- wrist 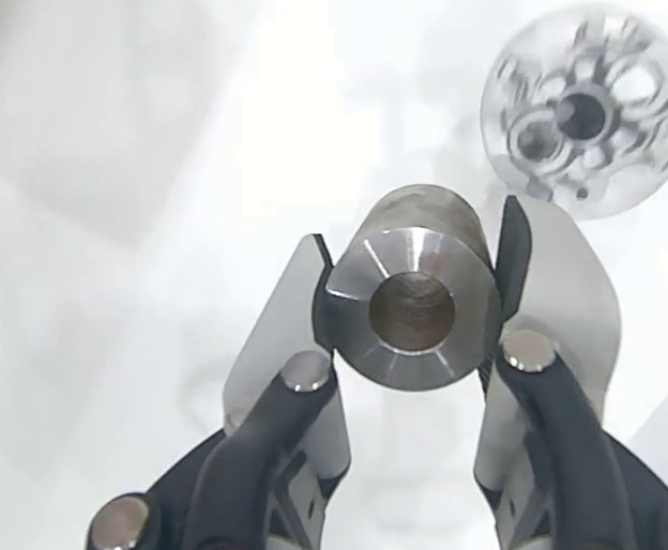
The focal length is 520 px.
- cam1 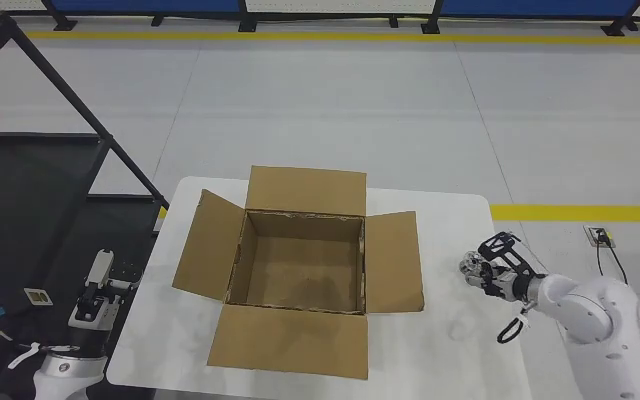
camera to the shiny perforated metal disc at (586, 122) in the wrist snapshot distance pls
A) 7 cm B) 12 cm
B

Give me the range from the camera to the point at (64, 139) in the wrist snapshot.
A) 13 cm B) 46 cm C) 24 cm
C

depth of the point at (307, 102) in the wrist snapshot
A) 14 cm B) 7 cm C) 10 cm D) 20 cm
D

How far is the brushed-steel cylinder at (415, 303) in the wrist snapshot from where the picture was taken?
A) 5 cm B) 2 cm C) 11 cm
C

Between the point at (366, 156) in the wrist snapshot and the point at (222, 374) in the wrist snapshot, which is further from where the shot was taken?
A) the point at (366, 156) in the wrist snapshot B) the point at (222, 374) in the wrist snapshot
B

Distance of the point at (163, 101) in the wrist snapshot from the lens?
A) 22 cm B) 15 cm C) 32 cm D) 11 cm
A

